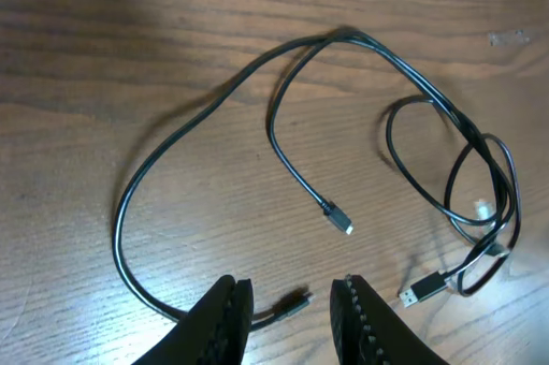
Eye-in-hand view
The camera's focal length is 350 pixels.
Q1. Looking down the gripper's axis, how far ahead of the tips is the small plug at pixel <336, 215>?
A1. 0.154 m.

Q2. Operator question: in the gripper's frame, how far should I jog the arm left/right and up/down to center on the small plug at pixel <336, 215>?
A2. 0.034 m right / 0.074 m down.

